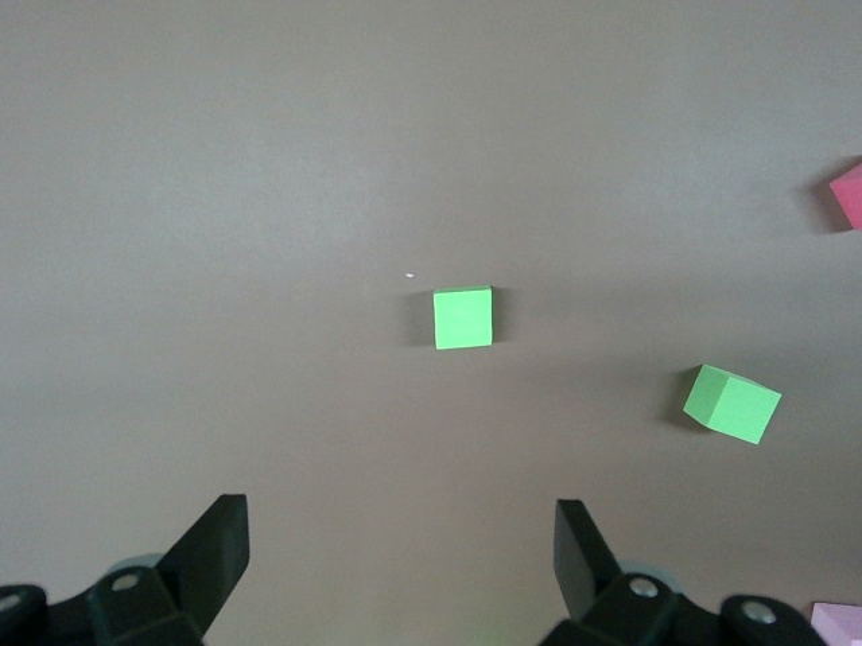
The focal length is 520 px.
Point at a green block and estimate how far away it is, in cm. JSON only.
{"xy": [732, 404], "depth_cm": 55.1}
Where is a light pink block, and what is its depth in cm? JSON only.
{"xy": [837, 622], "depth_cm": 64.4}
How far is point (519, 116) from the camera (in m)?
0.567
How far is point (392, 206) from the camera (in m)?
0.586
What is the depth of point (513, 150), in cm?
57.3
